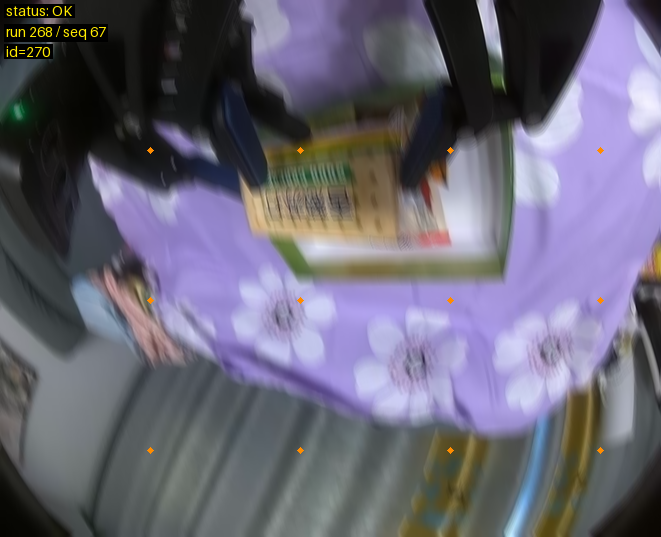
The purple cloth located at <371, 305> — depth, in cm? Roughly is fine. Around 49 centimeters
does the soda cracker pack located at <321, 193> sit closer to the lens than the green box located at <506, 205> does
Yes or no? Yes
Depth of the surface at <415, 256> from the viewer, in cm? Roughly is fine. Around 30 centimeters
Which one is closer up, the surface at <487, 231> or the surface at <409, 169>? The surface at <409, 169>
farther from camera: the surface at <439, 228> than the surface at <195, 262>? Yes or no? No
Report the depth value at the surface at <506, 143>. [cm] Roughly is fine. Around 14 centimeters
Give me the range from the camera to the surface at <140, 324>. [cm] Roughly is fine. Around 59 centimeters
